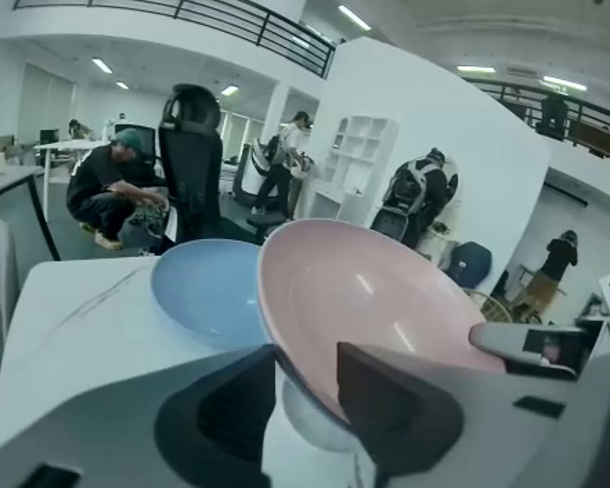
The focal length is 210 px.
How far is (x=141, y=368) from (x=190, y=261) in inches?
7.47

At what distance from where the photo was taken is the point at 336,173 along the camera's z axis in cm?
320.1

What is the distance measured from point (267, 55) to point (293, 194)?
8.576 ft

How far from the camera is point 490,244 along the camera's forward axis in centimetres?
176.5

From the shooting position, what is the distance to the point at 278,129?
3.813 metres

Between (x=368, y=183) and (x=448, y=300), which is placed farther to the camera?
(x=368, y=183)

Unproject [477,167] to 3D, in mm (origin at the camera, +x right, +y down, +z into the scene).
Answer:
(1875, -827, 1827)

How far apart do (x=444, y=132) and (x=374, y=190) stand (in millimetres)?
1192

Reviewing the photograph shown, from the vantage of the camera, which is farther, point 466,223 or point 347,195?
point 347,195

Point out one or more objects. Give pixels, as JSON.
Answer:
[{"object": "small white bowl", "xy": [314, 419]}]

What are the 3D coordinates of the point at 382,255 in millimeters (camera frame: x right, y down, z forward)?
(77, 11, 201)

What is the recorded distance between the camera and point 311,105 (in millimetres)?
4284

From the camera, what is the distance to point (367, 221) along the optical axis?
9.825ft

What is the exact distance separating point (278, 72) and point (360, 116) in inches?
73.21

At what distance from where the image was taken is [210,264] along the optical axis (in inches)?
13.61

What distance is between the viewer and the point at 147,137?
1856mm

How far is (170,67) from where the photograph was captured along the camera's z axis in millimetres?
3124

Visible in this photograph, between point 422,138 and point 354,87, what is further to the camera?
point 354,87
